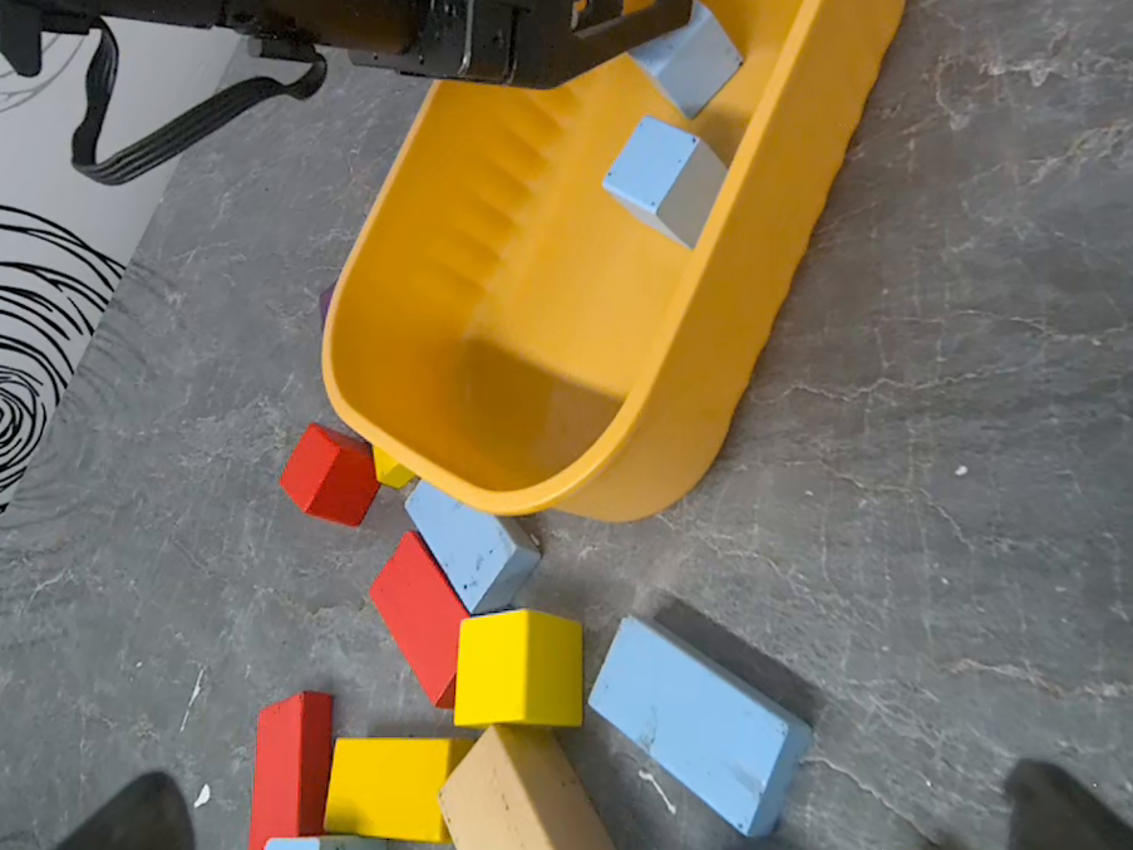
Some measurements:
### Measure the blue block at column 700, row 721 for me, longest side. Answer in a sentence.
I'd guess 0.062 metres.

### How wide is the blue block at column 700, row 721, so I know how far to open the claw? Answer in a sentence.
It's about 0.030 metres across.

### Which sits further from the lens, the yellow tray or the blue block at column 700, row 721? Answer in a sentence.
The yellow tray is the more distant one.

